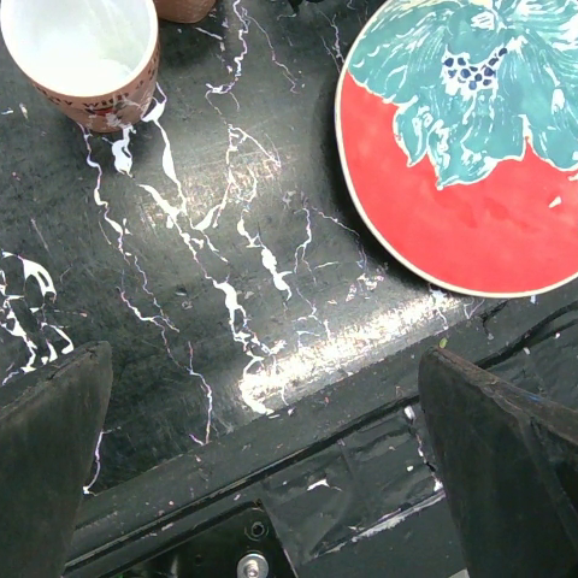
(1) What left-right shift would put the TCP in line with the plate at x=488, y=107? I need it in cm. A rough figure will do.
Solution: For the plate at x=488, y=107: 15 centimeters right.
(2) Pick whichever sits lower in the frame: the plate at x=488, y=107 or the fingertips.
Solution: The fingertips are lower in the frame.
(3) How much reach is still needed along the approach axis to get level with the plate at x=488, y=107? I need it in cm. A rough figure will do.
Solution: About 24 centimeters.
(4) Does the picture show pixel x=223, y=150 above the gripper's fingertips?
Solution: Yes.
